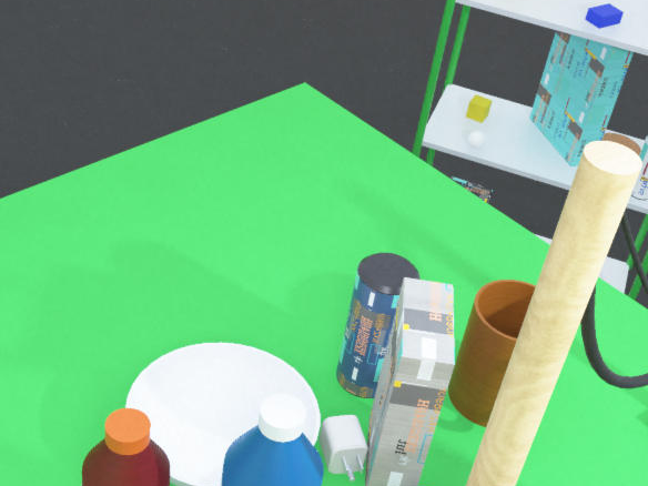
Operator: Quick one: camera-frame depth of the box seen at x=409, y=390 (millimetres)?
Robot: Roughly 795 mm from the viewpoint.
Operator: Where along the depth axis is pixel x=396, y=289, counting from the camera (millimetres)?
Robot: Depth: 886 mm.
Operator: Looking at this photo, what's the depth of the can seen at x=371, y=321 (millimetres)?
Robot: Approximately 907 mm.
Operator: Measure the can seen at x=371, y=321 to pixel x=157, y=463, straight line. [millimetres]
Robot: That's roughly 248 mm.
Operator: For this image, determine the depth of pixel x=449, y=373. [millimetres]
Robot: Estimated at 781 mm.
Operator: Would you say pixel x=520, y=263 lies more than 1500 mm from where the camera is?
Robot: no
